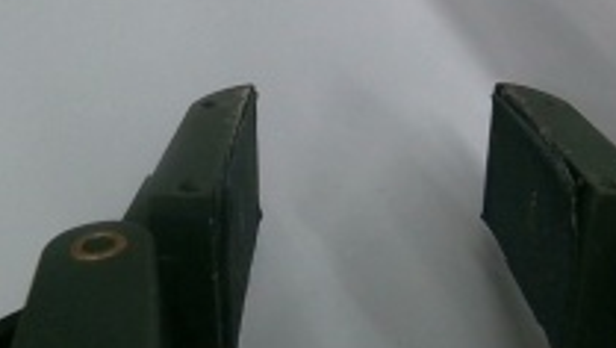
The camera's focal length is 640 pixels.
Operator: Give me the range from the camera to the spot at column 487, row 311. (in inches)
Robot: 4.4
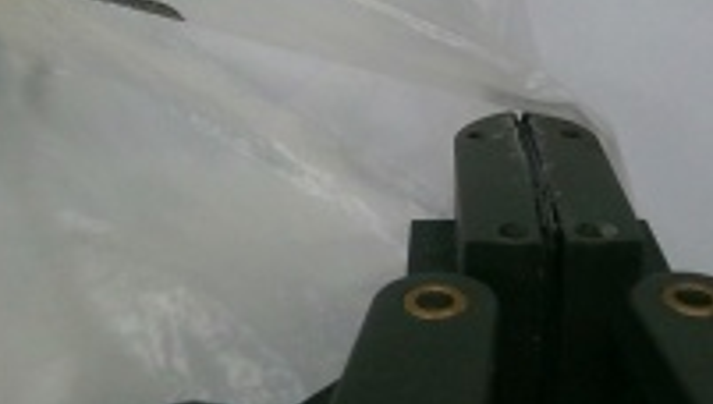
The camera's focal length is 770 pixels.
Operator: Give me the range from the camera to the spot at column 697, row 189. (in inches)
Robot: 4.3
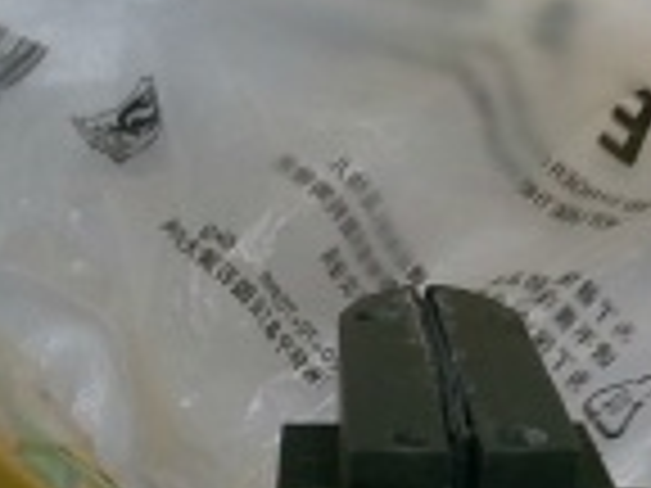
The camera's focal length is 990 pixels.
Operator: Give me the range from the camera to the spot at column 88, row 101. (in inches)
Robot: 8.2
